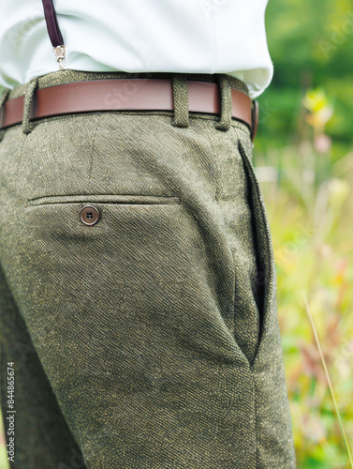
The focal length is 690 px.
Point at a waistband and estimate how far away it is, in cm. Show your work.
Pixel: (117, 74)
Edges: (8, 93), (242, 82)
Size in pixels = √((242 − 8)² + (93 − 82)²) = 234 px
Real size ≈ 21.5 cm
Distance from the camera = focal length × real size ÷ size in pixels = 690 × 21.5 ÷ 234 = 63.4 cm
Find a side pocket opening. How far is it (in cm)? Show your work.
Pixel: (262, 255)
Edges: (238, 139), (257, 362)
Size in pixels = √((257 − 238)² + (362 − 139)²) = 224 px
Real size ≈ 20.6 cm
Distance from the camera = focal length × real size ÷ size in pixels = 690 × 20.6 ÷ 224 = 63.5 cm
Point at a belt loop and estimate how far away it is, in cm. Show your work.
Pixel: (224, 102)
Edges: (224, 74), (226, 130)
Size in pixels = √((226 − 224)² + (130 − 74)²) = 56 px
Real size ≈ 5.1 cm
Distance from the camera = focal length × real size ÷ size in pixels = 690 × 5.1 ÷ 56 = 62.8 cm
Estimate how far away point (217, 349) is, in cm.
59.5
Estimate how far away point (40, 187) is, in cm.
61.5
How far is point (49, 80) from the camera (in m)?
0.641
